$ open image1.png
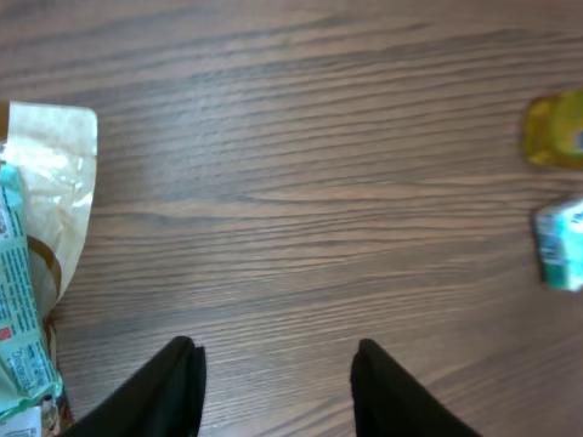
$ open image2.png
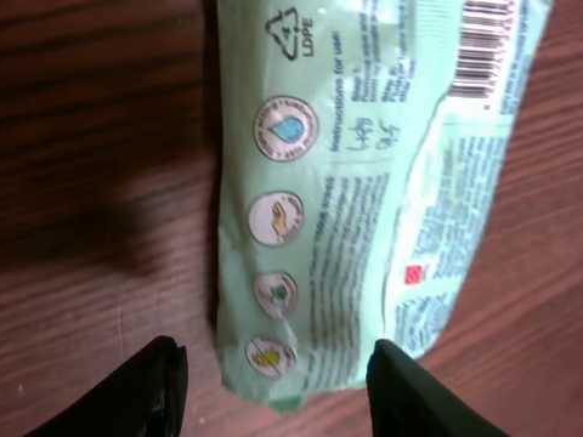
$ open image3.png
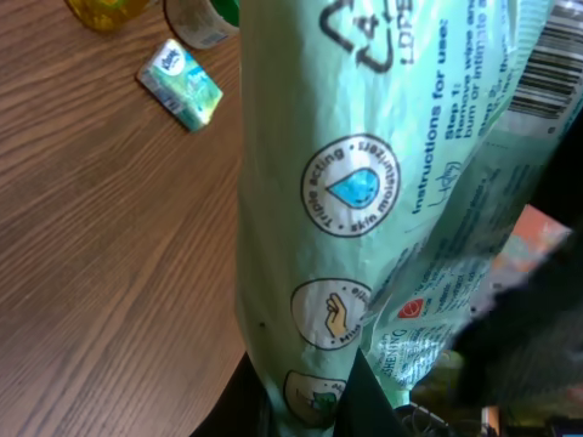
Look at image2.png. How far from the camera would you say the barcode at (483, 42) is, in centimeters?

8.6

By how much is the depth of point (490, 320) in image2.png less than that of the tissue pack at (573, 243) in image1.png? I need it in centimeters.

17.8

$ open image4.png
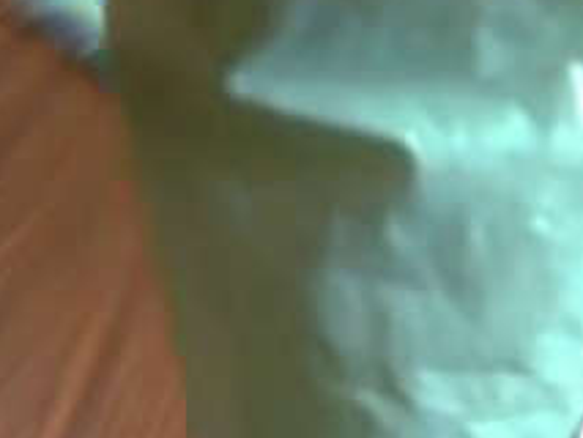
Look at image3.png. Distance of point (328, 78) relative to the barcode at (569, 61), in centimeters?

4.9

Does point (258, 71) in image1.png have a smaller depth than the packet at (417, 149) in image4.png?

Nope.

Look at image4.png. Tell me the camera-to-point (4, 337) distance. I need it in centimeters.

36.3

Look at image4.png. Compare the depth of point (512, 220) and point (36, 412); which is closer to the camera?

point (512, 220)

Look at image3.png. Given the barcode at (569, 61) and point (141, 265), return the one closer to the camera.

barcode at (569, 61)

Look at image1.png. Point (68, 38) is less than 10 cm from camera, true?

Nope.

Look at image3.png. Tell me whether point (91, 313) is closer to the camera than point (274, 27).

Nope.

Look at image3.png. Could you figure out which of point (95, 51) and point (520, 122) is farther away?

point (95, 51)

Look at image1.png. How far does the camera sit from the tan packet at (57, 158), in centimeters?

21.2

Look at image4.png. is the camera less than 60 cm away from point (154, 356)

Yep.

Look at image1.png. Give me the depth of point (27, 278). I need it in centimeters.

18.4

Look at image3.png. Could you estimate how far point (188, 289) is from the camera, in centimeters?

37.5

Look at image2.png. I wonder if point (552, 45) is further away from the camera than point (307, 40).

Yep.

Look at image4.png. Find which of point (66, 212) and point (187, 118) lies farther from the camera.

point (66, 212)

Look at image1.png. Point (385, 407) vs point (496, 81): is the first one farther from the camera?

Nope.

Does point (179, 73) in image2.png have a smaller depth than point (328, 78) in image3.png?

Nope.

